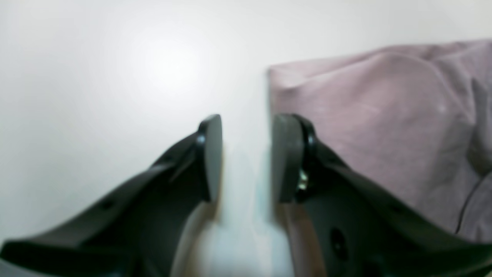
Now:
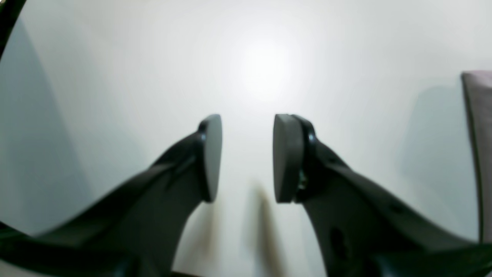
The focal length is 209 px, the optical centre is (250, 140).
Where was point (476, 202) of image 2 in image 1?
[290, 243]
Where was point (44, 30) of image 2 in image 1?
out of view
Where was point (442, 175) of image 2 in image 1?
[245, 219]
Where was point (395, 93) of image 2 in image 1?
[170, 111]
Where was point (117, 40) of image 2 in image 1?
out of view
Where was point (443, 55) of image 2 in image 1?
[236, 44]
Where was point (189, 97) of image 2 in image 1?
out of view
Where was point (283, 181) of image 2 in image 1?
on the gripper
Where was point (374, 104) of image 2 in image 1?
[138, 134]
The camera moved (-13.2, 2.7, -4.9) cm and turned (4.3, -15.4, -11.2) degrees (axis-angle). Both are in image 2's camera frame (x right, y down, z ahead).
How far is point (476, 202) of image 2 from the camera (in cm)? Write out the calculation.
Same point in image 1: (290, 243)
Lens distortion: too large to triangulate
Estimated depth ≈ 15.6 cm
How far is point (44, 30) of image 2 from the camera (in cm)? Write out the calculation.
Same point in image 1: out of view, so can't triangulate
Estimated depth ≈ 20.4 cm
